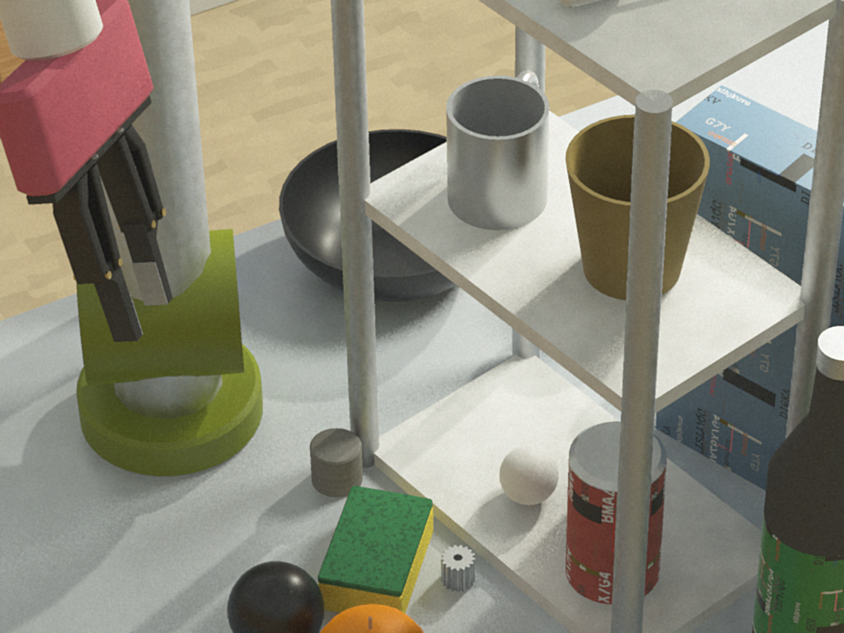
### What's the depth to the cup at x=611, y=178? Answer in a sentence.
The camera is 1.82 m from the cup at x=611, y=178.

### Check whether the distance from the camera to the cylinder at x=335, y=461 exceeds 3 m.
no

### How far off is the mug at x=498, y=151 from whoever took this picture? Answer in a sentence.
The camera is 1.82 m from the mug at x=498, y=151.

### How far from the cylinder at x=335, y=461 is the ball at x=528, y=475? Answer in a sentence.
They're about 0.14 m apart.

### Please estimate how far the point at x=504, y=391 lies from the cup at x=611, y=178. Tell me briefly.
Somewhere around 0.32 m.

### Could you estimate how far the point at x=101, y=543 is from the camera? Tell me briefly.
Estimated at 2.01 m.

